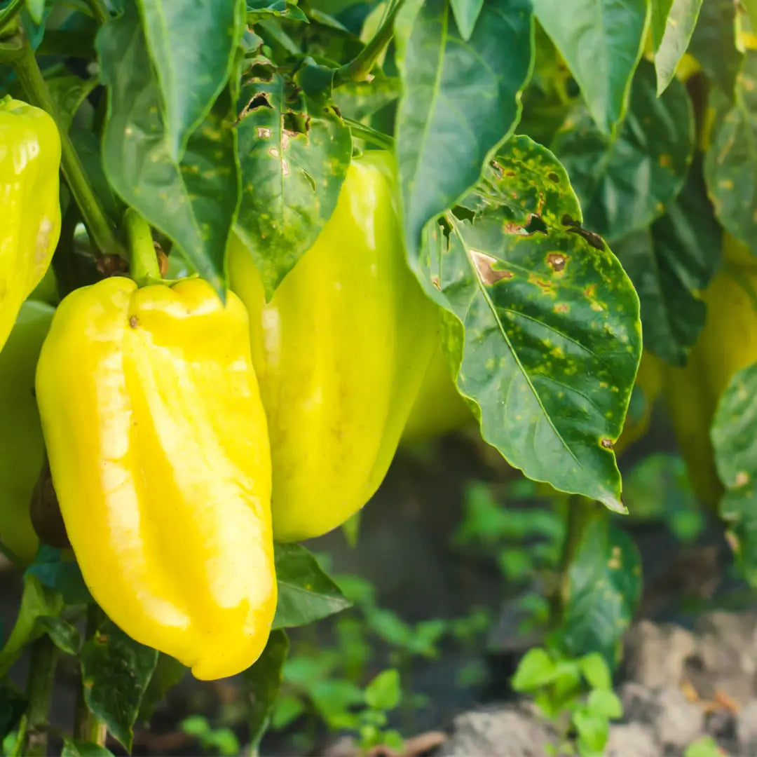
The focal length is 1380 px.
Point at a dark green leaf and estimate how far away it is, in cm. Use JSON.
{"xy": [538, 324], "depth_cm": 43.7}
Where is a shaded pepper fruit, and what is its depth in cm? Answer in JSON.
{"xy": [163, 467], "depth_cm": 39.3}
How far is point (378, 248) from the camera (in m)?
0.431
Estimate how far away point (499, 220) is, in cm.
44.5
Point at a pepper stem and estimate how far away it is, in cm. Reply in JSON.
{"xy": [141, 249], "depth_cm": 41.6}
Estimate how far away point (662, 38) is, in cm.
41.1
